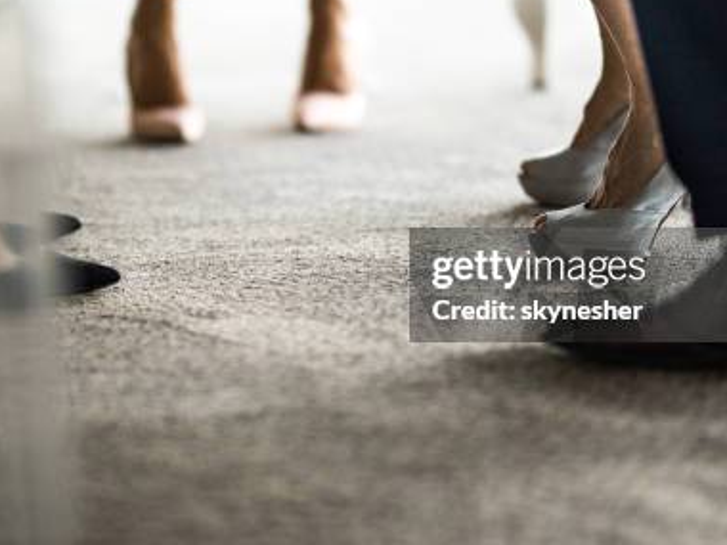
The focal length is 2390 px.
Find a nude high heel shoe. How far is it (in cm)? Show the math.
Location: (611, 222)
Edge pixels: (534, 247), (685, 192)
Size in the image = √((685 − 534)² + (247 − 192)²) = 161 px
True size ≈ 15.3 cm
Distance from the camera = focal length × true size / size in the image = 2390 × 15.3 / 161 = 227.1 cm
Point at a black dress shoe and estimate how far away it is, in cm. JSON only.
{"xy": [682, 322], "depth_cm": 208.5}
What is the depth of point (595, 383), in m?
2.031
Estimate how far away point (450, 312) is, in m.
2.233
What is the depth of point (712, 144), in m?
2.093
